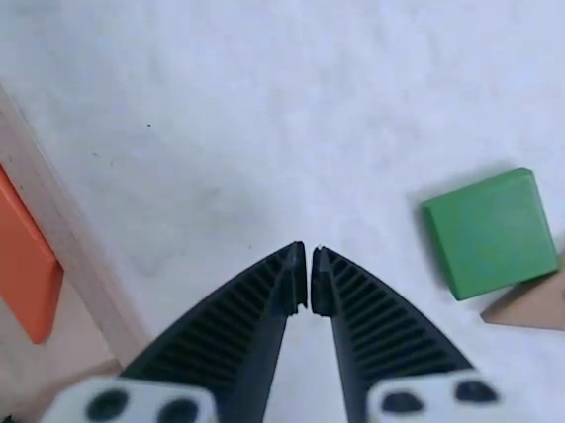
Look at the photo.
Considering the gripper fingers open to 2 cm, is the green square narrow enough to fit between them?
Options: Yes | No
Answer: No
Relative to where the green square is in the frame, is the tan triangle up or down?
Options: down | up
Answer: down
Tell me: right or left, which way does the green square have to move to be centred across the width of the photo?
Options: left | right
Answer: left
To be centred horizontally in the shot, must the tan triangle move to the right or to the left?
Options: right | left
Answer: left
